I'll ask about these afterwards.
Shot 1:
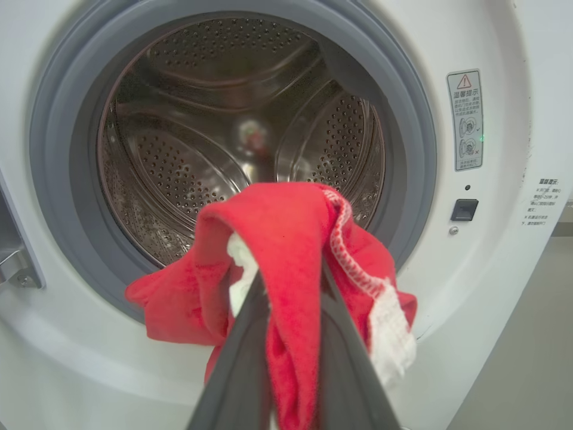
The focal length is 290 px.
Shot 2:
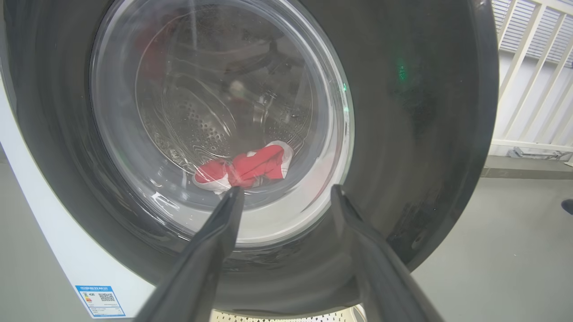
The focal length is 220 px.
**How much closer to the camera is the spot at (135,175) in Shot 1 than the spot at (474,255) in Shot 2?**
0.190 m.

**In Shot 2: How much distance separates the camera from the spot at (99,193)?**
0.292 m.

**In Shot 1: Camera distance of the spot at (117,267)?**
0.273 m.

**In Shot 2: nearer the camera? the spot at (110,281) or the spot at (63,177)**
The spot at (63,177).

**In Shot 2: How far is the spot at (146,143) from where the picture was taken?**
0.337 m.

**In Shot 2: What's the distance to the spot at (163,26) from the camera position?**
0.255 m.

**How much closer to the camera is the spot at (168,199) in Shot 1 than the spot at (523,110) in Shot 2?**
0.793 m.

